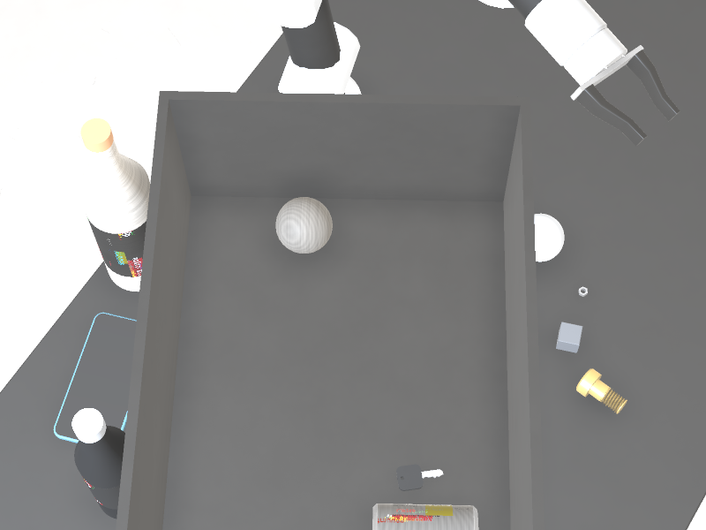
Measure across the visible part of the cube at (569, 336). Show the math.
Real span ~ 3.0 cm
Opposite edges: (566, 350), (572, 324)
Span in pixels = sqrt((572 - 566)**2 + (350 - 324)**2) = 27 px
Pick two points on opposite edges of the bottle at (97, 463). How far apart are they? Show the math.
Real span ~ 4.8 cm
Opposite edges: (75, 463), (122, 463)
Span in pixels = 122 - 75 = 47 px
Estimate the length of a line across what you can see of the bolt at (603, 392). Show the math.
Real span ~ 5.4 cm
Opposite edges: (583, 378), (622, 407)
Span in pixels = sqrt((622 - 583)**2 + (407 - 378)**2) = 49 px
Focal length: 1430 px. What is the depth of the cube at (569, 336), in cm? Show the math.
Distance from the camera = focal length * real span / span in pixels = 1430 * 3.0 / 27 = 158.9 cm
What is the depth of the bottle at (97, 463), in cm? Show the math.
Distance from the camera = focal length * real span / span in pixels = 1430 * 4.8 / 47 = 146.0 cm
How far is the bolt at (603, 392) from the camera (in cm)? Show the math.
Distance from the camera = focal length * real span / span in pixels = 1430 * 5.4 / 49 = 157.6 cm
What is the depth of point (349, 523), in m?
1.56
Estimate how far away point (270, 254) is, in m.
1.70
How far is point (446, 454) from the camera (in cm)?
159.3
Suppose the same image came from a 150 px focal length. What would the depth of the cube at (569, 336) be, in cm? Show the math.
Distance from the camera = focal length * real span / span in pixels = 150 * 3.0 / 27 = 16.7 cm
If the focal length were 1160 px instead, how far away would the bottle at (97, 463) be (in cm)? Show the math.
Distance from the camera = focal length * real span / span in pixels = 1160 * 4.8 / 47 = 118.5 cm
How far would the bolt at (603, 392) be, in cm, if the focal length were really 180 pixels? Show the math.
Distance from the camera = focal length * real span / span in pixels = 180 * 5.4 / 49 = 19.8 cm
